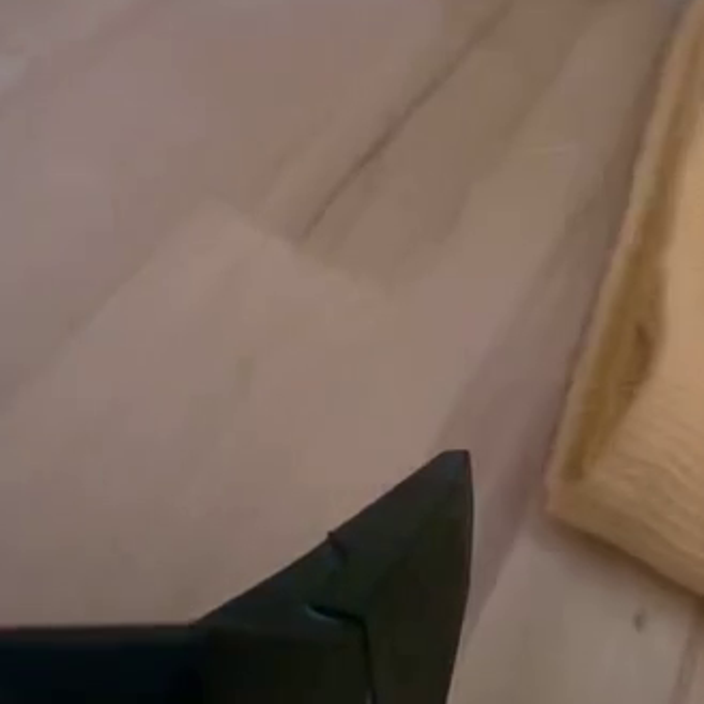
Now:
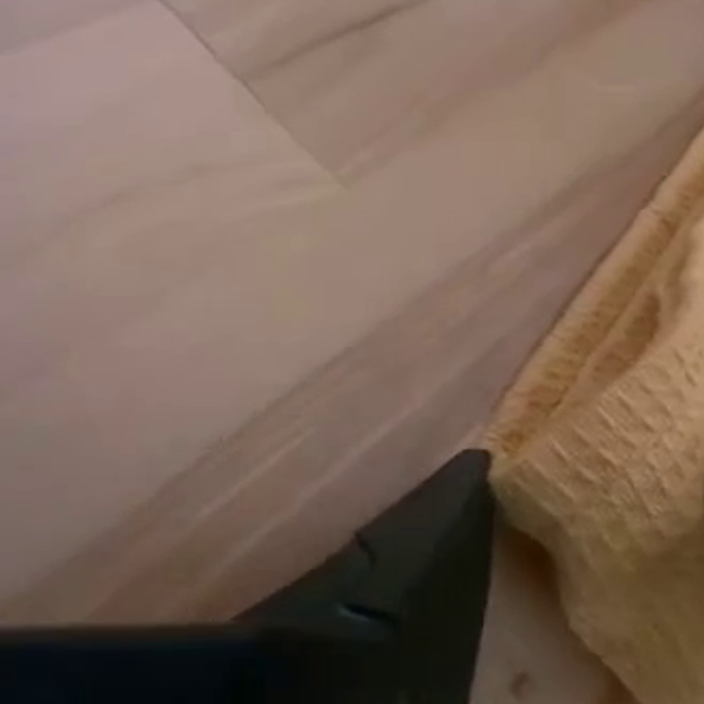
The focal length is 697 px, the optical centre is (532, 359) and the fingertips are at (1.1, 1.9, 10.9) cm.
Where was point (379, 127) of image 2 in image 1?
[403, 242]
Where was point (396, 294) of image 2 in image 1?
[465, 370]
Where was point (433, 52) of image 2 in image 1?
[421, 167]
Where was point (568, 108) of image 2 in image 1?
[537, 176]
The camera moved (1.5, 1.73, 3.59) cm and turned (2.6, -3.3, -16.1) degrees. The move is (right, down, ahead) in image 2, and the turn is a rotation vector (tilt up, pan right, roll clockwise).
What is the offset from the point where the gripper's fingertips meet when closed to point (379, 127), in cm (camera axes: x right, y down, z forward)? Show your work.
In image 1: (403, 242)
Lens distortion: small
Corrected for the turn = (403, 242) rotated by (-2.6, 3.3, 16.1) degrees = (477, 250)
Parallax in y = 250 − 127 = 123 px
Pixels from centre = 250 − 359 = -109 px
Depth = (focal length × move down − pixels from centre × move ahead) ÷ parallax = (697 × 1.73 − (-109) × 3.59) ÷ 123 = (1205.81 − (-391.31)) ÷ 123 = 1597.12 ÷ 123 = 13.0 cm
Right of the camera = (x − centre x) × depth ÷ focal length = (379 − 532) × 13.0 ÷ 697 = -2.9 cm
Down from the camera = (y − centre y) × depth ÷ focal length = (127 − 359) × 13.0 ÷ 697 = -4.3 cm
From the fingertips = (right, down, depth) − fingertips = (-2.9, -4.3, 13.0) − (1.1, 1.9, 10.9) = (-4.0, -6.2, 2.1) cm
If I closed now, would that point be between the fingertips? no
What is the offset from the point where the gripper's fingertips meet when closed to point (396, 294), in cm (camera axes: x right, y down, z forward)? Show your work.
In image 1: (465, 370)
Lens distortion: small
Corrected for the turn = (465, 370) rotated by (-2.6, 3.3, 16.1) degrees = (500, 388)
Parallax in x = 500 − 396 = 104 px
Pixels from centre = 500 − 532 = -32 px
Depth = (focal length × move right − pixels from centre × move ahead) ÷ parallax = (697 × 1.5 − (-32) × 3.59) ÷ 104 = (1045.5 − (-114.88)) ÷ 104 = 1160.38 ÷ 104 = 11.2 cm
Right of the camera = (x − centre x) × depth ÷ focal length = (396 − 532) × 11.2 ÷ 697 = -2.2 cm
Down from the camera = (y − centre y) × depth ÷ focal length = (294 − 359) × 11.2 ÷ 697 = -1.0 cm
From the fingertips = (right, down, depth) − fingertips = (-2.2, -1.0, 11.2) − (1.1, 1.9, 10.9) = (-3.3, -2.9, 0.3) cm
If I closed now, would that point be between the fingertips? no
